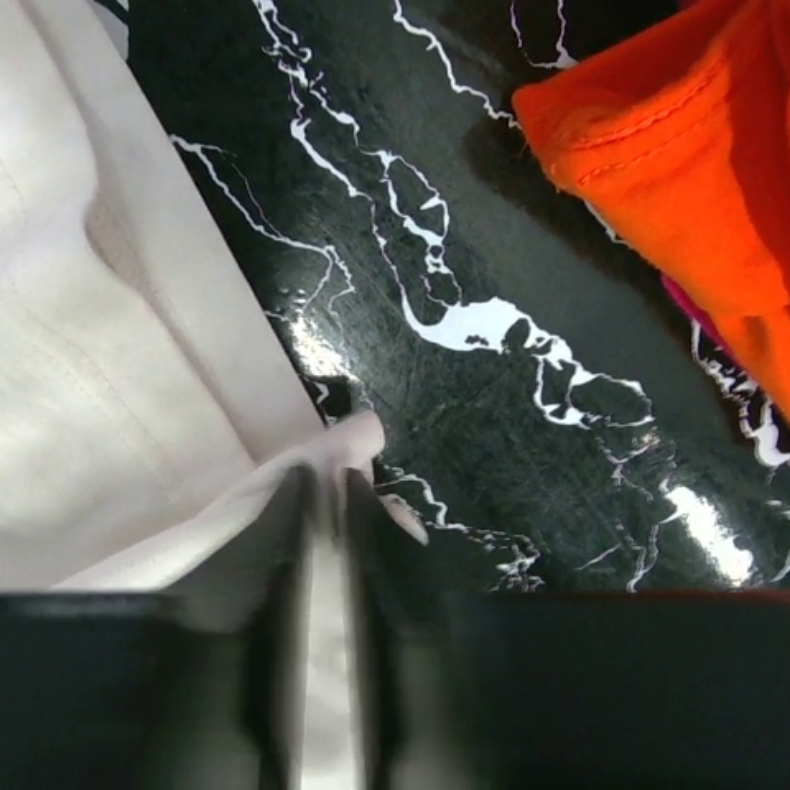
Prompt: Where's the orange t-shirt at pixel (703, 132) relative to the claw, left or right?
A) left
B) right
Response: B

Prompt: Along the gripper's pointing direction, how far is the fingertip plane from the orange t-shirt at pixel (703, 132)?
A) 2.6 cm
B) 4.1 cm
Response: B

